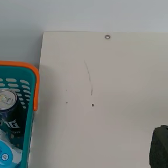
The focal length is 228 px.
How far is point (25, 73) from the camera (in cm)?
50.0
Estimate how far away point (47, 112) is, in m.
0.493
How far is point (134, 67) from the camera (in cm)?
55.0
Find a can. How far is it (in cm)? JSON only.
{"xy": [9, 110], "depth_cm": 48.7}
